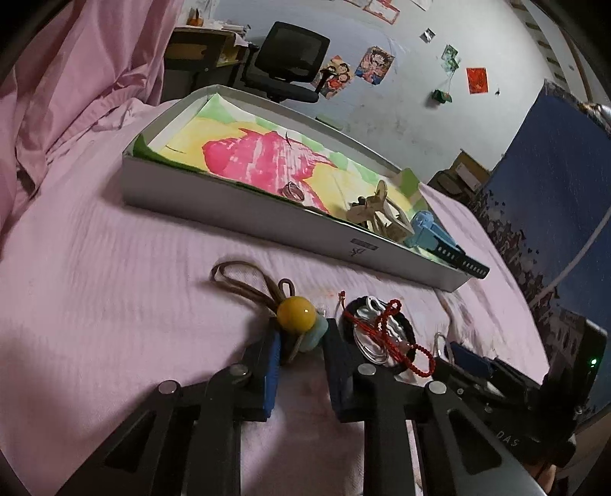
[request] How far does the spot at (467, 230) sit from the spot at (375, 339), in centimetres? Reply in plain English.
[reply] Measured point to point, the spot at (375, 339) and the spot at (467, 230) are 51.2 centimetres apart.
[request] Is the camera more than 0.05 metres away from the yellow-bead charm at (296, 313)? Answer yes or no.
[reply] yes
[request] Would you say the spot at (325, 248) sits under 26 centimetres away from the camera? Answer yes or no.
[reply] yes
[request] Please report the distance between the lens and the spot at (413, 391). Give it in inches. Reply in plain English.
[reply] From the lens, the spot at (413, 391) is about 2.7 inches away.
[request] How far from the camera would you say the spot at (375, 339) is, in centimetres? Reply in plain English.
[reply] The camera sees the spot at (375, 339) at a depth of 12.7 centimetres.
